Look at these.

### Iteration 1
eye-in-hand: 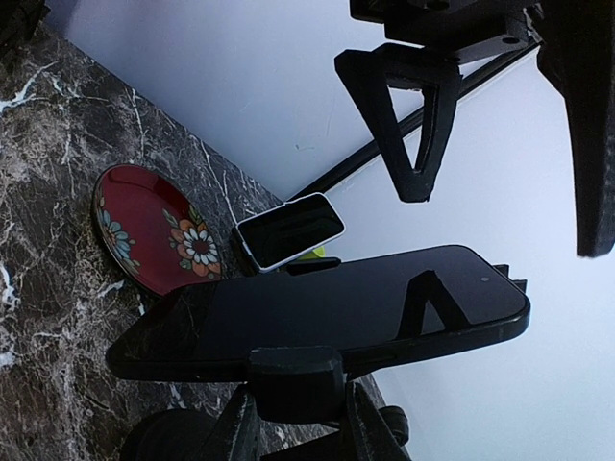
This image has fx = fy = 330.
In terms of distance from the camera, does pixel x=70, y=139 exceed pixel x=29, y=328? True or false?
true
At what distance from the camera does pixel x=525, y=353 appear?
502 millimeters

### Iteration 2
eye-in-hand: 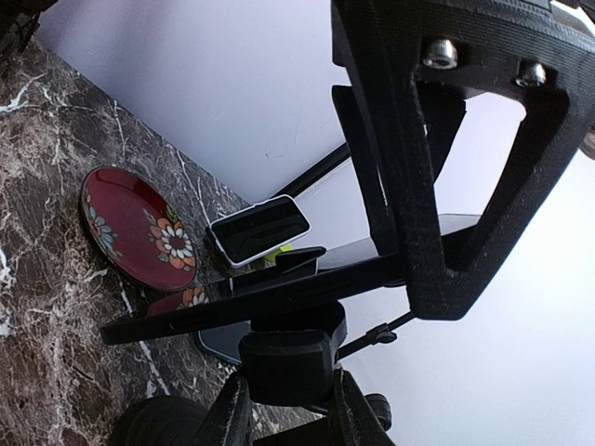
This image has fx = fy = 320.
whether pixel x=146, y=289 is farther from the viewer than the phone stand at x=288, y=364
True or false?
true
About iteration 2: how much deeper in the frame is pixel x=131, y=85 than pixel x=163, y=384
251 millimeters
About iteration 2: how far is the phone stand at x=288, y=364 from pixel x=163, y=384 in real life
199 millimeters
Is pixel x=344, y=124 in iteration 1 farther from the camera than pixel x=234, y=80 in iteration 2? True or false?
true
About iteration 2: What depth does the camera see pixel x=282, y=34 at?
540 millimeters
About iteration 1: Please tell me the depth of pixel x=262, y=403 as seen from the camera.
78 millimeters
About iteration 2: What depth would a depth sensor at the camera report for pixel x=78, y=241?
235 millimeters
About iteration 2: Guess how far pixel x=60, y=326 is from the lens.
172 millimeters
